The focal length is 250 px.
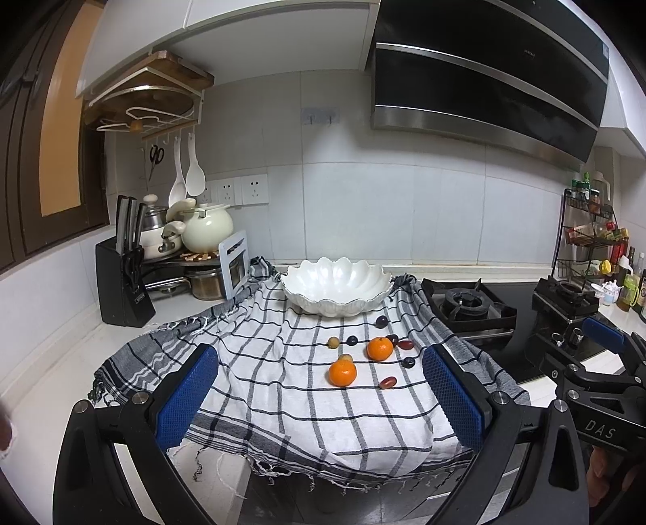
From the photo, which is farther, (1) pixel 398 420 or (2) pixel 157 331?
(2) pixel 157 331

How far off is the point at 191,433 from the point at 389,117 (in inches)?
29.76

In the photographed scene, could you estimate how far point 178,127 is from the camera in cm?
54.7

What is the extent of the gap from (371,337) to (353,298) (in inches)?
6.79

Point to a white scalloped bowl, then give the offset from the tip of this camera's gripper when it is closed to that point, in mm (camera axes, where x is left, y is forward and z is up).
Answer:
[337,289], offset (-50, 563, -7)

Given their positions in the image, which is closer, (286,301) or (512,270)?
(286,301)

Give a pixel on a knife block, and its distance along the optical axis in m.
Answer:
(121, 279), 0.450 m

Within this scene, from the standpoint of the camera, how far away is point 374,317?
1.836 feet

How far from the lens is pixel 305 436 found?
0.276 meters

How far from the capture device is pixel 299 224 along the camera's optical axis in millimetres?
742

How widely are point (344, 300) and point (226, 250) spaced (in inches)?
12.95

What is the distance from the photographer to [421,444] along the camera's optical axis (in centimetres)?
25.1

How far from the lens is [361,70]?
0.537 m

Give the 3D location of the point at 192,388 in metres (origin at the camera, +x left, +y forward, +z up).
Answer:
(0.053, 0.086, -0.048)

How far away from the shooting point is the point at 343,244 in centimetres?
75.7

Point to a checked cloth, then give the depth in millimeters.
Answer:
(263, 376), 391 millimeters

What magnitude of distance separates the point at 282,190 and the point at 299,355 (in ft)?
1.587

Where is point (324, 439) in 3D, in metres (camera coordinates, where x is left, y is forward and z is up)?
(-0.006, 0.272, -0.215)

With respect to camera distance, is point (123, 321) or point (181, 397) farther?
point (123, 321)

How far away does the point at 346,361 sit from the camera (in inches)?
15.07
